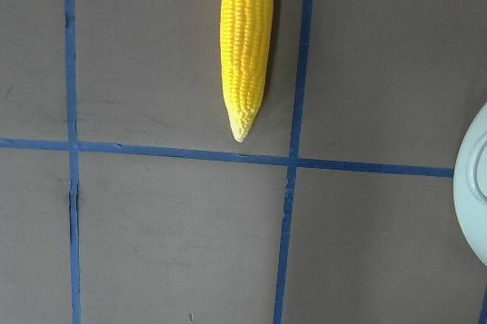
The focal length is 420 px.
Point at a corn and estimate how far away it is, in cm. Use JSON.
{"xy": [247, 53], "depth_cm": 38.7}
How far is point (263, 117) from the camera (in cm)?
44.4
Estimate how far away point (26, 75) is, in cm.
43.9
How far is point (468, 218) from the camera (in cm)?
40.0
